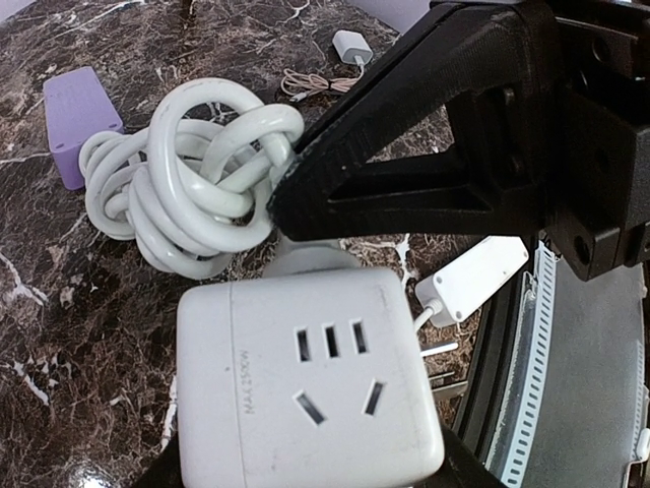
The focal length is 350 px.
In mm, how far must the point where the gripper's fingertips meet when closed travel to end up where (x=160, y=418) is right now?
165

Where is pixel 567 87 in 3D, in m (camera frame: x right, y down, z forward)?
(0.058, -0.036, 0.061)

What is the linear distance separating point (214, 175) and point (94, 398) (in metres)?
0.197

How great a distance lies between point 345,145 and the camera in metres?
0.081

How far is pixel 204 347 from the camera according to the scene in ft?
0.232

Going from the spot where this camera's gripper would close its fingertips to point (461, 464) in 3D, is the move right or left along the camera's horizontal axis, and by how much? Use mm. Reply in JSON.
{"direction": "right", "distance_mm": 31}

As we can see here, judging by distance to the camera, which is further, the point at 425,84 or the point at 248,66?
the point at 248,66

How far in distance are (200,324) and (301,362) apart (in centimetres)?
2.4

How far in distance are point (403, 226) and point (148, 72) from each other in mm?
339

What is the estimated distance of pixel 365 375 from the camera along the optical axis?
6.9 cm

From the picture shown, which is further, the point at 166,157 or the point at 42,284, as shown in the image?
the point at 42,284

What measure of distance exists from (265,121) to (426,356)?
26.5cm

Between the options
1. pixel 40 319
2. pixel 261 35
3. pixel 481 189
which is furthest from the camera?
pixel 261 35

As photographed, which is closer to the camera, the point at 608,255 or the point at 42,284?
the point at 608,255

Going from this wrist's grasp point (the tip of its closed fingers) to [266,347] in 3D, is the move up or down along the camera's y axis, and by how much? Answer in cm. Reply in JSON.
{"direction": "up", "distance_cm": 3.2}

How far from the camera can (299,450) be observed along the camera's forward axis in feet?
0.199

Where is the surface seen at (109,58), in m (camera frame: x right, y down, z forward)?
(-0.226, -0.204, 0.296)

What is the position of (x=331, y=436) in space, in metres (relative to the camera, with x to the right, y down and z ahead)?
(0.003, 0.038, 0.062)

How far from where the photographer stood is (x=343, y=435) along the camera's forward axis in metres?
0.063

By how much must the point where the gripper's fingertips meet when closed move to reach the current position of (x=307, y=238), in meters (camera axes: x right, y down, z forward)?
(-0.005, -0.056, 0.009)

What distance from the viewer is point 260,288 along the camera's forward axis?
0.259 feet

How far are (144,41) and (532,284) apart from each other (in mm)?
552

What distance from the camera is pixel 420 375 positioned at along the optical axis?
70 millimetres

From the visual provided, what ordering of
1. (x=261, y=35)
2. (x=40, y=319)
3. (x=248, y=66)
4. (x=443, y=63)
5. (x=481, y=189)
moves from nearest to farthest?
(x=443, y=63), (x=481, y=189), (x=40, y=319), (x=248, y=66), (x=261, y=35)

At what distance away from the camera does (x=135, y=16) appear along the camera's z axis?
0.334 m

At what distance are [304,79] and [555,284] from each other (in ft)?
1.382

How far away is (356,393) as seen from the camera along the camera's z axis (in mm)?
67
